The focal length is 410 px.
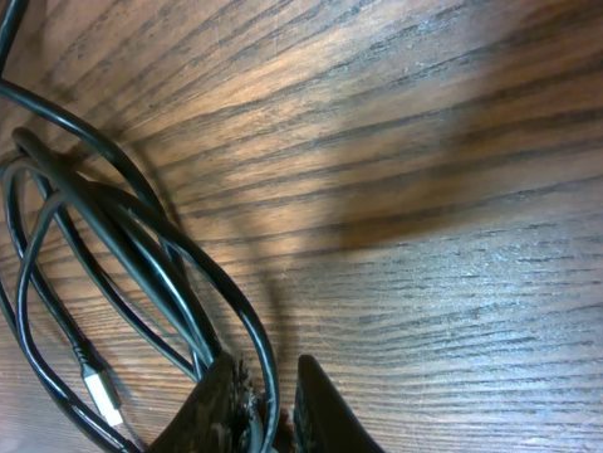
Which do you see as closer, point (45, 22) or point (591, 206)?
point (591, 206)

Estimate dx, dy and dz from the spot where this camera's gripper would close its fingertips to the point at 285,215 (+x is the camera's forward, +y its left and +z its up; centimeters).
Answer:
(1.6, -0.2, 3.7)

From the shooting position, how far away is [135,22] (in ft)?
0.32

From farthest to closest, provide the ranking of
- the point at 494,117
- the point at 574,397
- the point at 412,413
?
the point at 412,413 > the point at 574,397 > the point at 494,117

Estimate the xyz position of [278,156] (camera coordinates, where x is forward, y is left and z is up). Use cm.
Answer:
(10.3, 0.6, 1.8)

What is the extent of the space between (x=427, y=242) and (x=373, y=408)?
0.218 ft

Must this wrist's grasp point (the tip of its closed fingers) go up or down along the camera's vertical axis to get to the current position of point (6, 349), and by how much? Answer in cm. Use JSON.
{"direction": "down", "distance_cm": 3.8}

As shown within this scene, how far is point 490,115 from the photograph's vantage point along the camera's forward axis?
8.2 centimetres

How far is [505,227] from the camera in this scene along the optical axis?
0.09 m

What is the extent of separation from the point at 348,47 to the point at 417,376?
9.2cm

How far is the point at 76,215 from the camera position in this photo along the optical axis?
0.472ft

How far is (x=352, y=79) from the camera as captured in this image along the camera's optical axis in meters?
0.09

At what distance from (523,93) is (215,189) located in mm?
77

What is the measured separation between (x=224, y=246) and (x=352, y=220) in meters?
0.04

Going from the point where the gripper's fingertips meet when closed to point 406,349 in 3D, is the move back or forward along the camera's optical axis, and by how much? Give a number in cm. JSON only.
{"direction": "forward", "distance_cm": 2.3}

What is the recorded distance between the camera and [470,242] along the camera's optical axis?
9.6cm

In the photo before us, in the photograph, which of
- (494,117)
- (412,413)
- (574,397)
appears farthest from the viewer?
(412,413)

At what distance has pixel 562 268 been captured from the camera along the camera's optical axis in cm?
9.1

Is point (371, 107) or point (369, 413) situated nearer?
point (371, 107)

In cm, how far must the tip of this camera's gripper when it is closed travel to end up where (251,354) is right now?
5.1

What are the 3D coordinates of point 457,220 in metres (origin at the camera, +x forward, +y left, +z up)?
(0.094, -0.035, 0.001)

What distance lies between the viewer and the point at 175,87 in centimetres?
10.4

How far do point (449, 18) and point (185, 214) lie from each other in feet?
0.28

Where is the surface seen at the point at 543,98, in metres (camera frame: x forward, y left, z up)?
(0.078, -0.045, 0.024)

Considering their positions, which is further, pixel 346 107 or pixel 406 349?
pixel 406 349

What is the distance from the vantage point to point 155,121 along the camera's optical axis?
11.1cm
